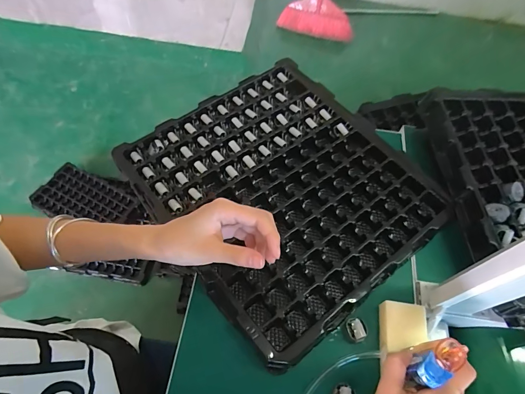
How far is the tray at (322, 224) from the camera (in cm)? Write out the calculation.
Endpoints: (167, 120), (338, 326)
Real span ~ 39.5 cm
Span in the image = sqrt((338 - 167)**2 + (326 - 120)**2) = 268 px
Focal length ~ 320 px
Depth = focal length * real span / span in the image = 320 * 39.5 / 268 = 47.2 cm
